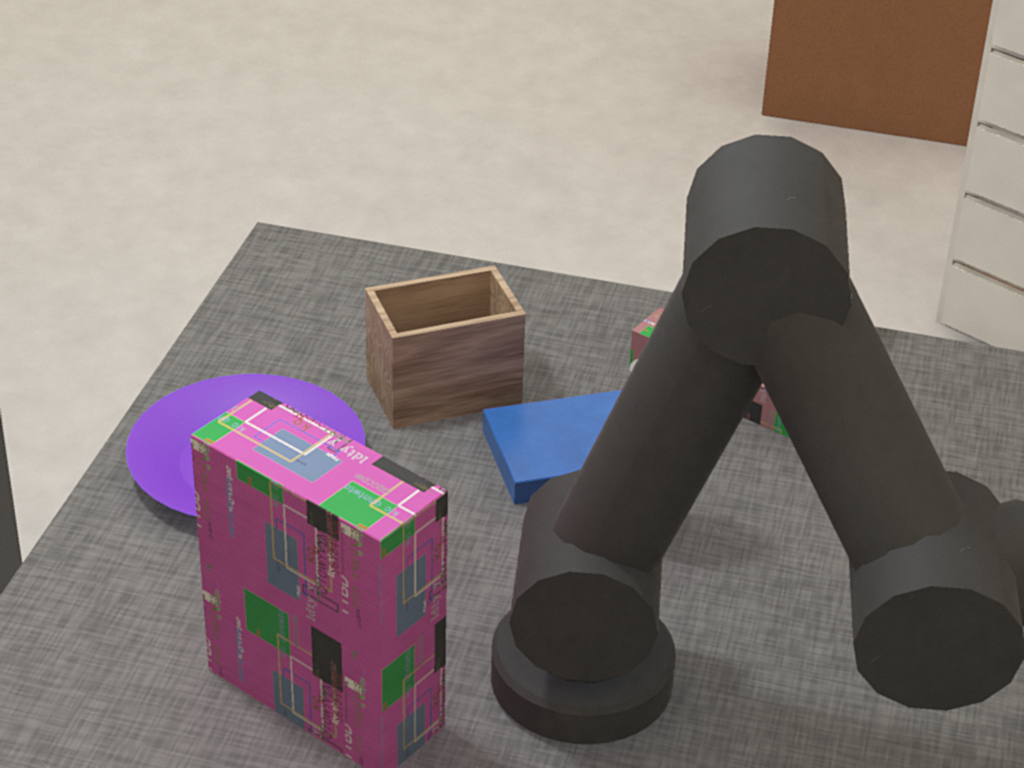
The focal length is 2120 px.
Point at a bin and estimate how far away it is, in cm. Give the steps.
Pixel: (444, 346)
Edges: (366, 360), (524, 333)
Apparent size = √((524 − 366)² + (360 − 333)²) = 160 px
True size ≈ 13.2 cm
Distance from the camera = focal length × true size / apparent size = 2120 × 13.2 / 160 = 174.9 cm
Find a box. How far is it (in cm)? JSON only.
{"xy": [323, 579], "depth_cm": 132.3}
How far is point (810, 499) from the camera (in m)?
1.63
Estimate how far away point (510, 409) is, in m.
1.68
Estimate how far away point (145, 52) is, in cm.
386.1
